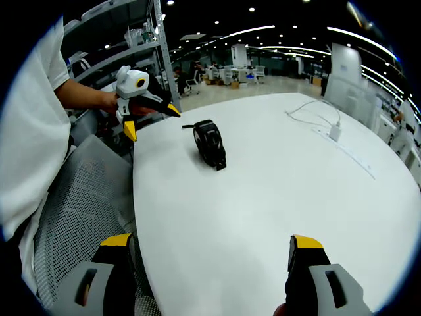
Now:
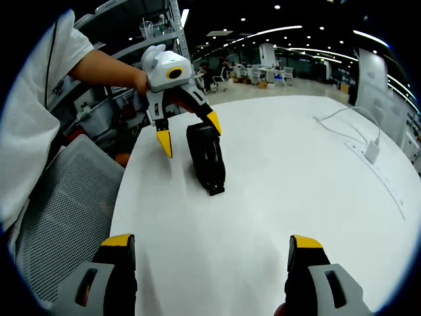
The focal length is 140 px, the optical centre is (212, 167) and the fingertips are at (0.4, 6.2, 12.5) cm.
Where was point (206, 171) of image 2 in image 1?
[211, 154]
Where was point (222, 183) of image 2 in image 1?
[224, 160]
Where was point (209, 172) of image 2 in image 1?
[213, 154]
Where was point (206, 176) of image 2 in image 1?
[211, 157]
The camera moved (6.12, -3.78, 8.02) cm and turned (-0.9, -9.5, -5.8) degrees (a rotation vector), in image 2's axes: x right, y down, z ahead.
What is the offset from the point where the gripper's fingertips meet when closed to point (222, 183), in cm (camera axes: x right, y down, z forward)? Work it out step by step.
Same point in image 1: (224, 160)
Lens distortion: small
Without the rotation = (224, 160) rotated by (0.9, 9.5, 5.8) degrees = (249, 160)
Disparity in x = 249 - 222 = 27 px
Pixels from centre = 249 - 212 = 37 px
Depth = (focal length * move right - pixels from centre * move ahead) / disparity = (140 * 6.12 - 37 * 8.02) / 27 = (856.8 - 296.74) / 27 = 560.06 / 27 = 20.7 cm
Right of the camera = (x - centre x) * depth / focal length = (222 - 212) * 20.7 / 140 = 1.5 cm
Down from the camera = (y - centre y) * depth / focal length = (183 - 167) * 20.7 / 140 = 2.4 cm
Offset = (right, down, depth) - fingertips = (1.5, 2.4, 20.7) - (0.4, 6.2, 12.5) = (1.1, -3.8, 8.2) cm
Between the fingers? no
